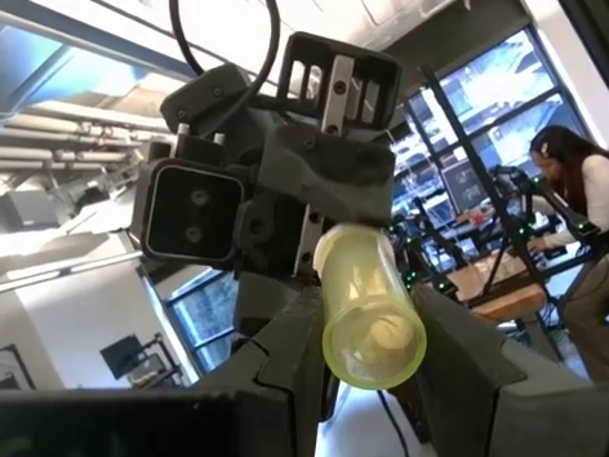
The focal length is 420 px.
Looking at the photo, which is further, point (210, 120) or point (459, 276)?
point (459, 276)

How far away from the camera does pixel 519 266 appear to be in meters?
1.796

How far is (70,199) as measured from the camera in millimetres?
3808

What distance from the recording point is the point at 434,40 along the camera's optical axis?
4.602 m

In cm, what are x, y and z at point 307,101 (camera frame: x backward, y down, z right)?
(-20.7, -6.3, 0.2)

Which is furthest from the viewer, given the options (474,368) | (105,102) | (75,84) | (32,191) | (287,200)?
(32,191)

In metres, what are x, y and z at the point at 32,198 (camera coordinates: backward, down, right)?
(-3.618, -0.254, -2.283)

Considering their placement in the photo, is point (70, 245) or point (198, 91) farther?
point (70, 245)

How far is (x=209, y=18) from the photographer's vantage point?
2974 mm

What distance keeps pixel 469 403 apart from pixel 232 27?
11.509 feet

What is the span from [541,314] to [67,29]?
2.079 meters

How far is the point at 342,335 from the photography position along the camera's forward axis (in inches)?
3.42

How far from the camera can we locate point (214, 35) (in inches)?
124.65

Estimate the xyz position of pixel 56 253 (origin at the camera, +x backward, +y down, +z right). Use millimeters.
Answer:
(-4283, 254, -2478)

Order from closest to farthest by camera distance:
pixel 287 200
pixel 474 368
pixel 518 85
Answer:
pixel 474 368 → pixel 287 200 → pixel 518 85

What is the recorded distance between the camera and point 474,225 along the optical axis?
300.8cm

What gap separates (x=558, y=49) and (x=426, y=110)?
4.516 feet

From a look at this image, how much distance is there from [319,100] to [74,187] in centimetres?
418.8

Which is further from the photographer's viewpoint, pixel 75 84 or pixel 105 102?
pixel 105 102

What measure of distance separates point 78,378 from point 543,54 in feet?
18.412

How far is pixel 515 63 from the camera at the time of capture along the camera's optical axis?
4.296 m

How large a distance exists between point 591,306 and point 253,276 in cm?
185.1

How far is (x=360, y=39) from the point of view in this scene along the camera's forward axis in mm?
4392
